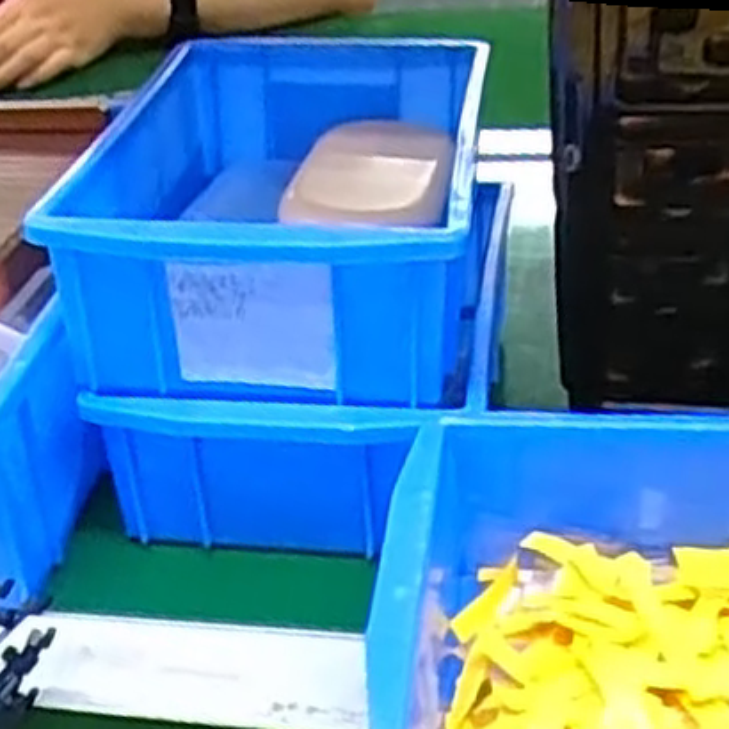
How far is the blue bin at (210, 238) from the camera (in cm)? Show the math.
Opposite edges: (23, 220), (474, 220)
True size ≈ 16.6 cm
Size in pixels = 474 − 23 = 451 px
Focal length ≈ 1190 px
Distance from the camera = focal length × true size / size in pixels = 1190 × 16.6 / 451 = 43.8 cm
